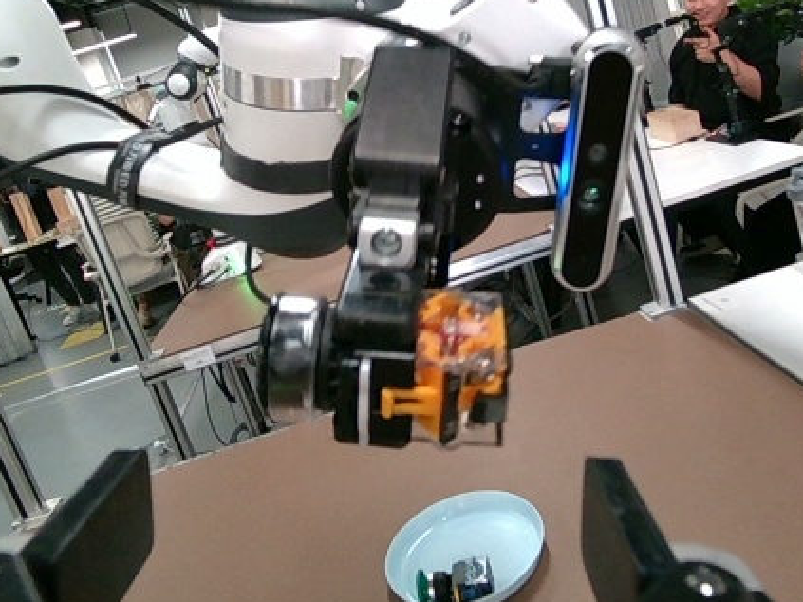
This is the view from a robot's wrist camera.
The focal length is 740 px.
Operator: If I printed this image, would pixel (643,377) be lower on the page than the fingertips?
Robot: No.
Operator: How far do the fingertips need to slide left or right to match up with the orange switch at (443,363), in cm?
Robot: Right 2.0 cm.
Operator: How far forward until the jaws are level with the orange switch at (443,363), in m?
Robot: Approximately 0.112 m.
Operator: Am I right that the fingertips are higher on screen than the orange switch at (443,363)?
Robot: No.
